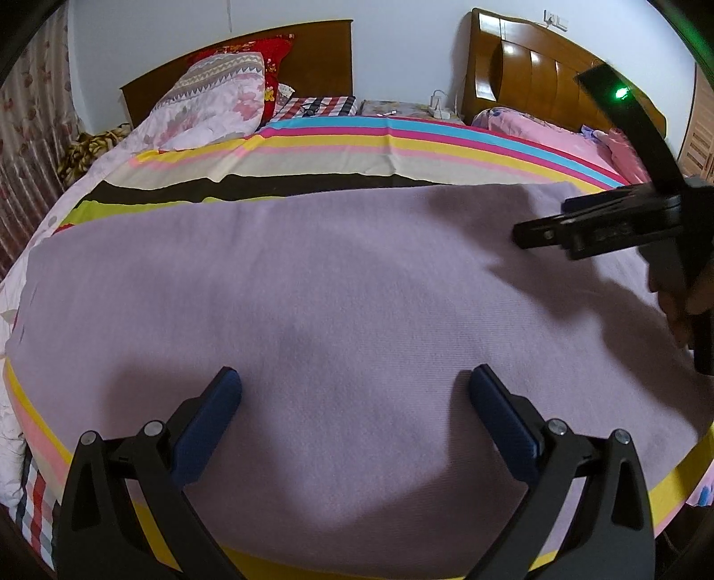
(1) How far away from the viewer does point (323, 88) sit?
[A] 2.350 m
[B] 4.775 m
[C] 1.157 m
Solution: C
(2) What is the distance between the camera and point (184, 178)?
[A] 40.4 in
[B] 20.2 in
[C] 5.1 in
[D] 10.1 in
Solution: D
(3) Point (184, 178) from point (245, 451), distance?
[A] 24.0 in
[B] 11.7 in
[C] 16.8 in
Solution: B
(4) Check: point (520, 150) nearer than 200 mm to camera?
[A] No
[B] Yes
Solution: A
